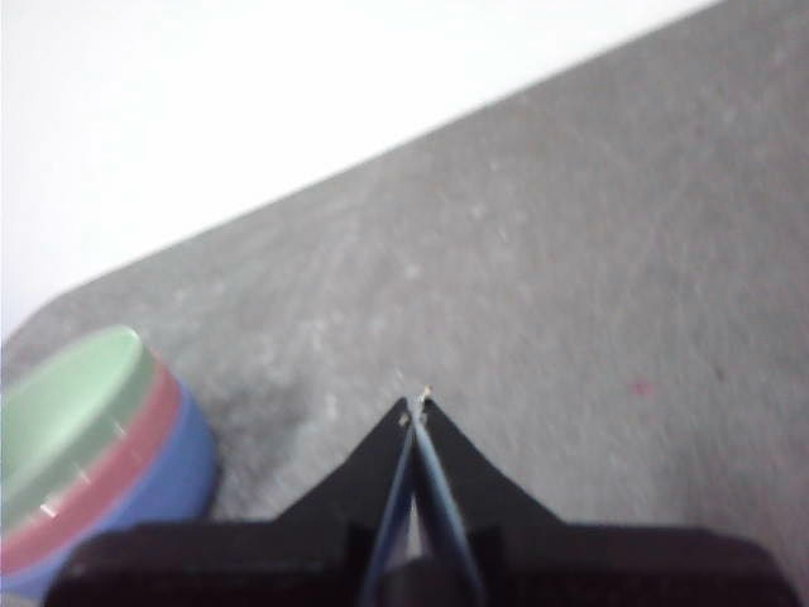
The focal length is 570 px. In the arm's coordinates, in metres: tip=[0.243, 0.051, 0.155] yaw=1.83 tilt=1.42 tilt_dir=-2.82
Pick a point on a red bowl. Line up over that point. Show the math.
Red bowl: pixel (95, 486)
Where the gripper would land: below the picture
Error right in the picture: about -0.201 m
Error up in the picture: about 0.100 m
Picture right, in the arm's axes = (cos(yaw), sin(yaw)) = (cos(1.83), sin(1.83)) = (-0.256, 0.967)
Picture up, in the arm's axes = (-sin(yaw), cos(yaw)) = (-0.967, -0.256)
Move = error right * picture right + error up * picture up = -0.201 * (-0.256, 0.967) + 0.100 * (-0.967, -0.256) = (-0.045, -0.220) m
Goal = tip + move = (0.243, 0.051) + (-0.045, -0.220) = (0.198, -0.169) m
Length of the move = sqrt((-0.045)^2 + (-0.220)^2) = 0.225 m
Already lined up (within 0.02 m)? 0.225 >= 0.02, so no
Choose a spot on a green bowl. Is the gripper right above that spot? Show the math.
Green bowl: pixel (70, 410)
Where the gripper would land: below the picture
Error right in the picture: about -0.291 m
Error up in the picture: about 0.205 m
Picture right, in the arm's axes = (cos(yaw), sin(yaw)) = (cos(1.83), sin(1.83)) = (-0.256, 0.967)
Picture up, in the arm's axes = (-sin(yaw), cos(yaw)) = (-0.967, -0.256)
Move = error right * picture right + error up * picture up = -0.291 * (-0.256, 0.967) + 0.205 * (-0.967, -0.256) = (-0.124, -0.334) m
Goal = tip + move = (0.243, 0.051) + (-0.124, -0.334) = (0.119, -0.283) m
Length of the move = sqrt((-0.124)^2 + (-0.334)^2) = 0.356 m
Lined up (within 0.02 m)? 0.356 >= 0.02, so no
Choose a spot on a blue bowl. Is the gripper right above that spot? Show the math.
Blue bowl: pixel (178, 474)
Where the gripper would land: below the picture
Error right in the picture: about -0.186 m
Error up in the picture: about 0.129 m
Picture right, in the arm's axes = (cos(yaw), sin(yaw)) = (cos(1.83), sin(1.83)) = (-0.256, 0.967)
Picture up, in the arm's axes = (-sin(yaw), cos(yaw)) = (-0.967, -0.256)
Move = error right * picture right + error up * picture up = -0.186 * (-0.256, 0.967) + 0.129 * (-0.967, -0.256) = (-0.077, -0.213) m
Goal = tip + move = (0.243, 0.051) + (-0.077, -0.213) = (0.166, -0.162) m
Length of the move = sqrt((-0.077)^2 + (-0.213)^2) = 0.226 m
Lined up (within 0.02 m)? 0.226 >= 0.02, so no
